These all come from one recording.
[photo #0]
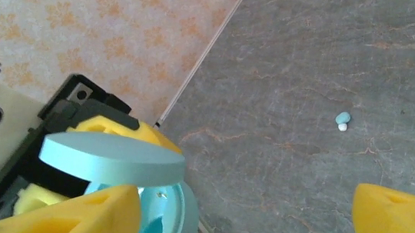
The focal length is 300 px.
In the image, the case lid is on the left.
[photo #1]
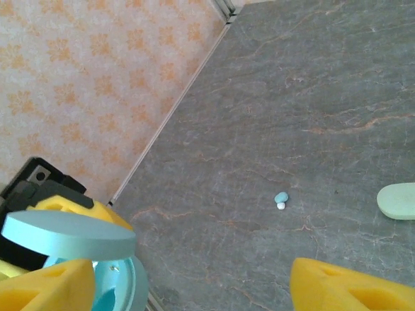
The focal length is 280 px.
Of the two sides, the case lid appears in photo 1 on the left.
